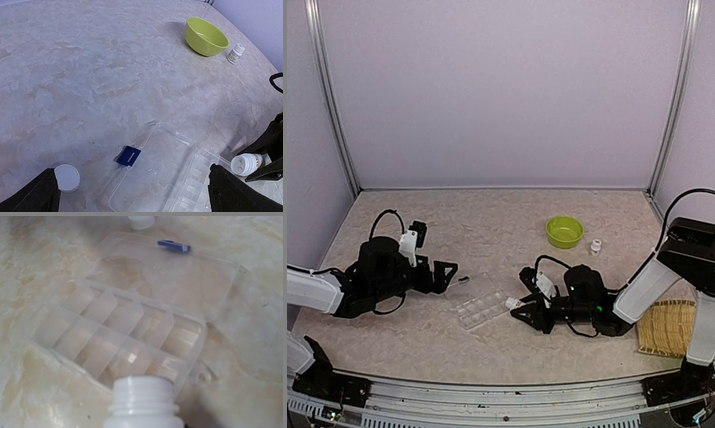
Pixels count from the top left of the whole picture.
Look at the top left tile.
<question>L/R offset to the cap located at (x=67, y=177) from the tips?
A) 6.6 centimetres left
B) 6.6 centimetres right</question>
<answer>A</answer>
<question>Estimate how much forward motion is left before the fingertips draw even with the cap located at (x=67, y=177).
A) 2.4 centimetres
B) 4.4 centimetres
C) 1.2 centimetres
D) 8.3 centimetres</question>
<answer>B</answer>
